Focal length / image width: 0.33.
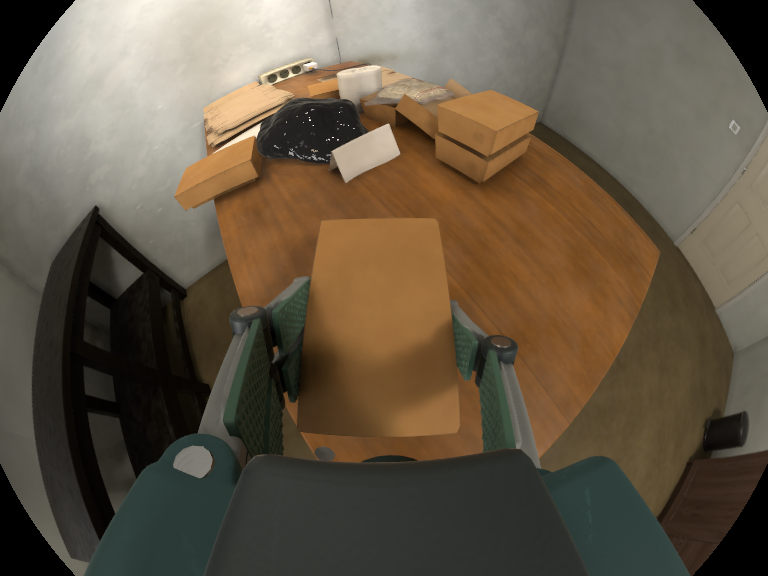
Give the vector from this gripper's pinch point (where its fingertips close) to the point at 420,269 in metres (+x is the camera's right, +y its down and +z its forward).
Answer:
(0.030, -0.040, 0.003)

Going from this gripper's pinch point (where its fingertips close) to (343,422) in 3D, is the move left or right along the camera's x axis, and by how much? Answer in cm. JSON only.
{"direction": "left", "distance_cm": 1.8}

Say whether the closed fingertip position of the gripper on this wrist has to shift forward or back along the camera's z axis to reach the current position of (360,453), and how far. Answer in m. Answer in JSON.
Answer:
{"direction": "forward", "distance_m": 0.021}

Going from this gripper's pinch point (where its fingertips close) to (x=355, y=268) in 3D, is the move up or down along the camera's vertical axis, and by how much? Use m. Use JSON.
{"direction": "up", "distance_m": 0.040}

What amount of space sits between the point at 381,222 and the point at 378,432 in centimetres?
15.1

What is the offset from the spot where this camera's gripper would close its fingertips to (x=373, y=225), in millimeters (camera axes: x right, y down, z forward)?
(-4, -76, 23)

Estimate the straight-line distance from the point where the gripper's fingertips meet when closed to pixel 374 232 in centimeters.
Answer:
7.2

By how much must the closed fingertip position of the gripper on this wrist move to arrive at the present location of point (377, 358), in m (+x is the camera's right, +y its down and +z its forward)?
(0.001, 0.016, -0.025)

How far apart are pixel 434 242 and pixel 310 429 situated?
0.506 feet

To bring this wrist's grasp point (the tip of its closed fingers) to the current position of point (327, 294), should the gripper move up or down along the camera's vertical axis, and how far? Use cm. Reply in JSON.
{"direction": "up", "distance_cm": 2.2}

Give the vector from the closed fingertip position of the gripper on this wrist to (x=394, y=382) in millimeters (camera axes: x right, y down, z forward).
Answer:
(11, 29, -32)

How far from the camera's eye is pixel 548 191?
0.334 meters

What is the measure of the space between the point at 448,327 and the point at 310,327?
88 mm

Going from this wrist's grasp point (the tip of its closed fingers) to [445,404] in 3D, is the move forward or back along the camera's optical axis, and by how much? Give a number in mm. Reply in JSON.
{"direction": "back", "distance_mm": 39}

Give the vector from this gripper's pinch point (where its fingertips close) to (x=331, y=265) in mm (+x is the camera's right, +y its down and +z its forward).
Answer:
(-33, -43, 6)

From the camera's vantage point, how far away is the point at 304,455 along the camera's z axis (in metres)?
0.800

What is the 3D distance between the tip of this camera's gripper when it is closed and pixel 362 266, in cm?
4.3

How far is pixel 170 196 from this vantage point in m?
0.770

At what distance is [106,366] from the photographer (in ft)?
1.294

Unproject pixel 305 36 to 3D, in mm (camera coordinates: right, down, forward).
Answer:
(-300, -960, 596)
